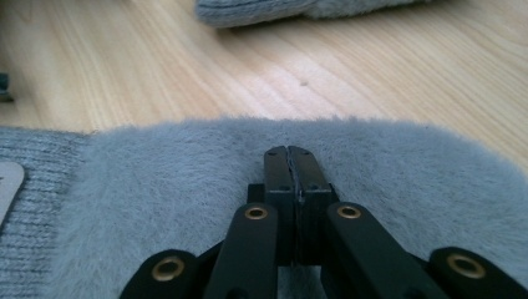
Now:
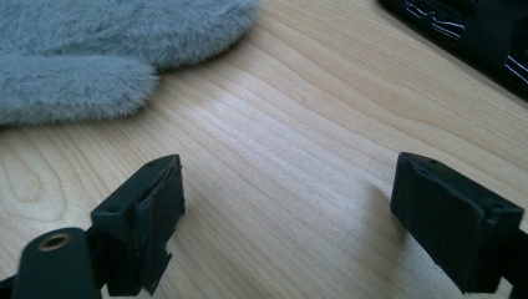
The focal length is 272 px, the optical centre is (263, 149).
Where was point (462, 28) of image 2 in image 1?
out of view
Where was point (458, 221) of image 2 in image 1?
on the gripper
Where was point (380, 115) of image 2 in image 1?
out of view
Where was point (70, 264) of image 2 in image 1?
on the gripper
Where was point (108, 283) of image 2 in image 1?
on the gripper
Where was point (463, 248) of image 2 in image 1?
on the gripper
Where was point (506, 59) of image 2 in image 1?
out of view
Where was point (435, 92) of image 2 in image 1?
out of view
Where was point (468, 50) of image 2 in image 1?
out of view
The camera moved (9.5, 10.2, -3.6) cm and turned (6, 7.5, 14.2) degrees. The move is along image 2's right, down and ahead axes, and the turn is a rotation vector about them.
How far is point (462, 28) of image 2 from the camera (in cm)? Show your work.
In image 1: out of view, so can't triangulate
Estimated depth ≈ 13.6 cm
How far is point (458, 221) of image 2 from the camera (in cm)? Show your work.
In image 1: it moves with the camera, so can't triangulate
Estimated depth ≈ 6.3 cm
